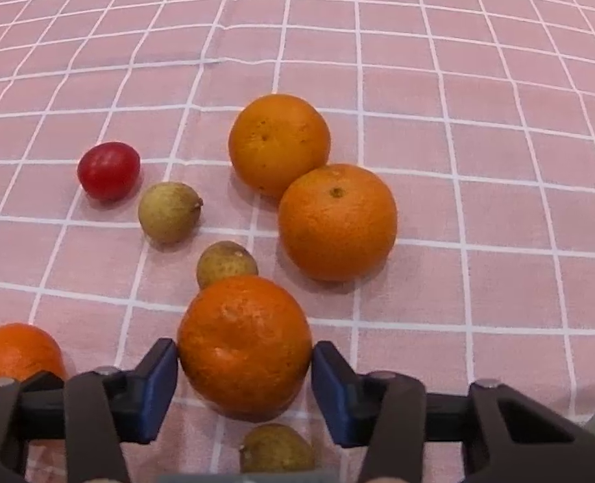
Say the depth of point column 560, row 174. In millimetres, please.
Somewhere near 226mm.
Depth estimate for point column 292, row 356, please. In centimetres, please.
Maybe 15.0cm.
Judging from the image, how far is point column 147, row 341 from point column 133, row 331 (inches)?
roughly 0.3in
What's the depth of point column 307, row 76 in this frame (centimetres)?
It's about 26.5cm away.
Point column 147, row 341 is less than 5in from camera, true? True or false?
False
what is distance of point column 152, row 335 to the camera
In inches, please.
It's about 7.5in away.
